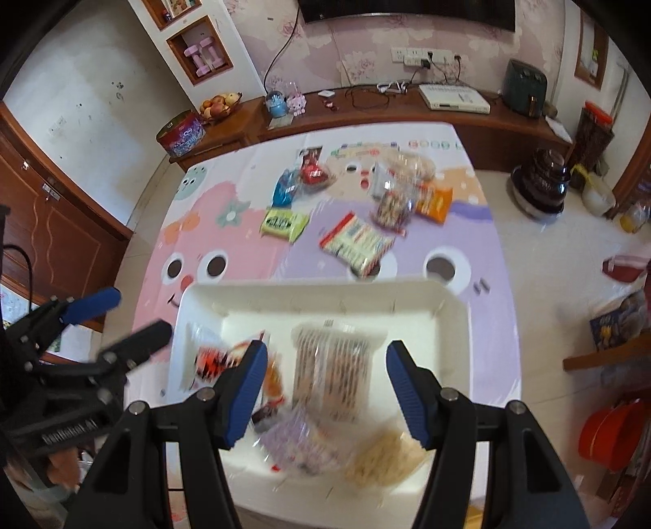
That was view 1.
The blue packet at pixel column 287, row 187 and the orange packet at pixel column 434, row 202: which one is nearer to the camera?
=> The orange packet
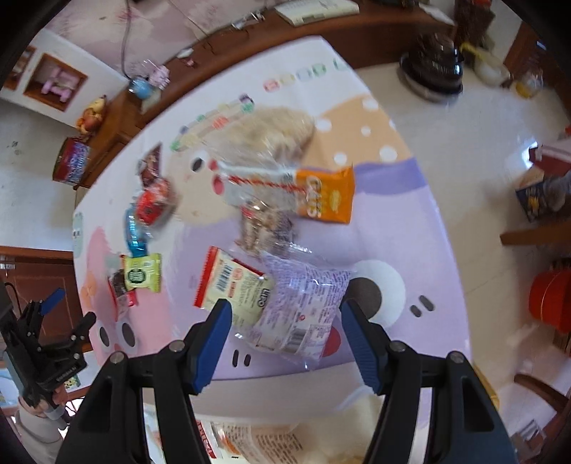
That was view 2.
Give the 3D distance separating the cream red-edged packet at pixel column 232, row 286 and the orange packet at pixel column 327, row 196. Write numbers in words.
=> One hundred sixteen millimetres
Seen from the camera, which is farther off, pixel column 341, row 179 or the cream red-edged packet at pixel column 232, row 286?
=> The cream red-edged packet at pixel column 232, row 286
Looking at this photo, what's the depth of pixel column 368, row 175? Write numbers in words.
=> One hundred eighty-three millimetres
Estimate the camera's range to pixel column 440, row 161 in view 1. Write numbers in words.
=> Three hundred sixty-eight millimetres
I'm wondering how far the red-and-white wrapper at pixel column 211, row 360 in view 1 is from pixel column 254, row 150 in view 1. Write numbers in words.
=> Four hundred sixty-five millimetres
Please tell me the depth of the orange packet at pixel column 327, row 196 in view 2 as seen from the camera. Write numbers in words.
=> One hundred sixty-one millimetres
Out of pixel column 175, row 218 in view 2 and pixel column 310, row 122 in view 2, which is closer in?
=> Pixel column 310, row 122 in view 2
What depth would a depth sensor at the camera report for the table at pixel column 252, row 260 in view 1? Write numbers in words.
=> Three hundred seventy-three millimetres
